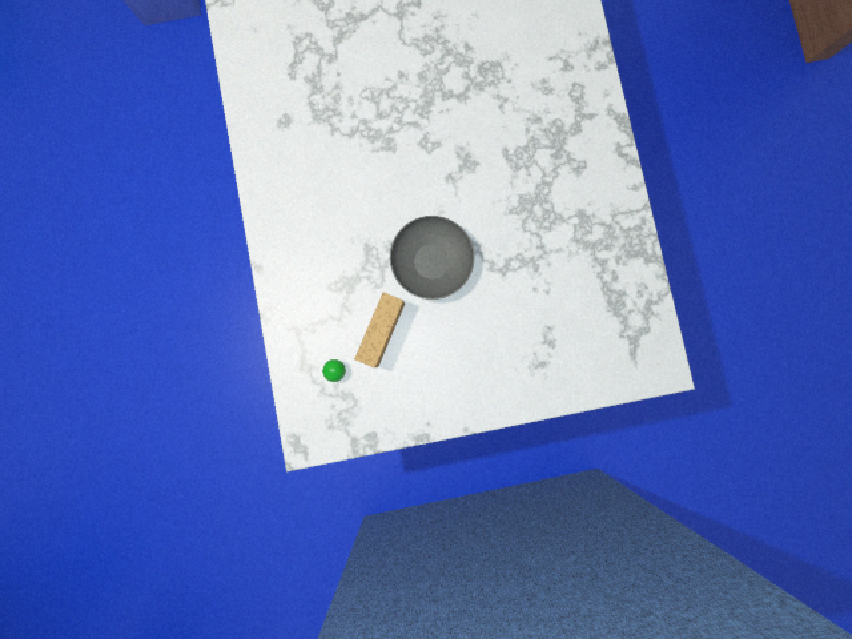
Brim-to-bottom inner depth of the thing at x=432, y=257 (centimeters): 3.7
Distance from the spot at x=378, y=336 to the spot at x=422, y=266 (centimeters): 15.7
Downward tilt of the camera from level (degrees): 86
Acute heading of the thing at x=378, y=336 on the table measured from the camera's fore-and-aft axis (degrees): 22
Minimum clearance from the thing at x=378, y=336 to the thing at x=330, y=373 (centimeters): 2.4
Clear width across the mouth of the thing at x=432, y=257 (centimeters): 14.0
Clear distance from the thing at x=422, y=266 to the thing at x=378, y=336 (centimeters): 1.7
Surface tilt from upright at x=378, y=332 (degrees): 90
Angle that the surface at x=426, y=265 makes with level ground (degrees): 0
